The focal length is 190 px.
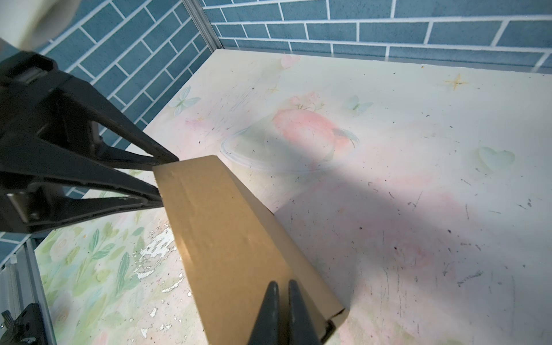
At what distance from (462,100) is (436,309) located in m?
0.281

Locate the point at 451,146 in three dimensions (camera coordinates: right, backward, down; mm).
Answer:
(235, -268, -44)

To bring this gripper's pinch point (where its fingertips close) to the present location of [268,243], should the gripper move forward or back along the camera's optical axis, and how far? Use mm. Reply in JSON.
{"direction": "forward", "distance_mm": 21}

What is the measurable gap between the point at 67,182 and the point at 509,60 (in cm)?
55.2

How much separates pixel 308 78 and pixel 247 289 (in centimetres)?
43.0

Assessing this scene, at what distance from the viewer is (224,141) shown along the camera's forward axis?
0.423 meters

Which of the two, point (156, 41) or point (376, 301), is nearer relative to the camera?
point (376, 301)

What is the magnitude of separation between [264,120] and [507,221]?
0.382 metres

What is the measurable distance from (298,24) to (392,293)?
0.534m

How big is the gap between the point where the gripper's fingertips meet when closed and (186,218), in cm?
7.1

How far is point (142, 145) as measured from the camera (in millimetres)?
150

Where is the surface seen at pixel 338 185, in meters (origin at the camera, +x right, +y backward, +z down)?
(0.087, -0.294, 0.006)

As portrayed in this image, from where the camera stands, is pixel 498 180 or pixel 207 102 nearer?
pixel 498 180

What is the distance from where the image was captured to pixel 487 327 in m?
0.183

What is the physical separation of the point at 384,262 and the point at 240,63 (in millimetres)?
568

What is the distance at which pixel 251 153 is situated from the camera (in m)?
0.380

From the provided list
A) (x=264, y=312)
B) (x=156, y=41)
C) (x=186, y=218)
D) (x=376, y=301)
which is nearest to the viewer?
(x=264, y=312)

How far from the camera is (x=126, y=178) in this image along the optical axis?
126 mm

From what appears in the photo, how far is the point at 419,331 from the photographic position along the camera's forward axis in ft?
0.643

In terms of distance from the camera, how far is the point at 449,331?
0.189 metres

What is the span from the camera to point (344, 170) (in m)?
0.302

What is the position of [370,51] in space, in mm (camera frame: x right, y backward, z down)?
(194, -422, -261)

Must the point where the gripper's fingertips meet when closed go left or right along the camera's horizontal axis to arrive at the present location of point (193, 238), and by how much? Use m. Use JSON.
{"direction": "left", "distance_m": 0.050}

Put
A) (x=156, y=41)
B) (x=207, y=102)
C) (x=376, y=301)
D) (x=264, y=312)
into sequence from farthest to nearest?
(x=156, y=41), (x=207, y=102), (x=376, y=301), (x=264, y=312)

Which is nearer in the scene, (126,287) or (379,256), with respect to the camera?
(379,256)

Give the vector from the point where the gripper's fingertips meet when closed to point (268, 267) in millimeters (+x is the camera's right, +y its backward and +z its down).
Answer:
(-6, -12, -6)

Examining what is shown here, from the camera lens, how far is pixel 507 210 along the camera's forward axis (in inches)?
8.58
